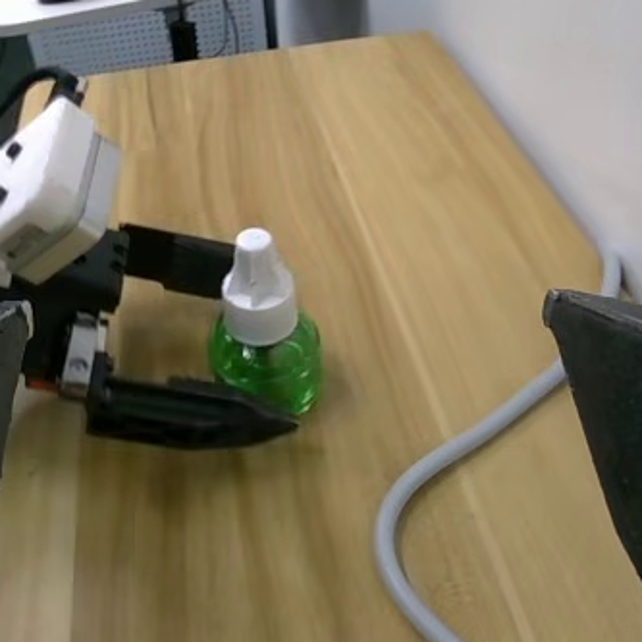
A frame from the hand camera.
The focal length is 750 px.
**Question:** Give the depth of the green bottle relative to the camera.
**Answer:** 11 inches

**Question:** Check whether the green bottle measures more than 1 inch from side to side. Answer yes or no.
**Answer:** yes

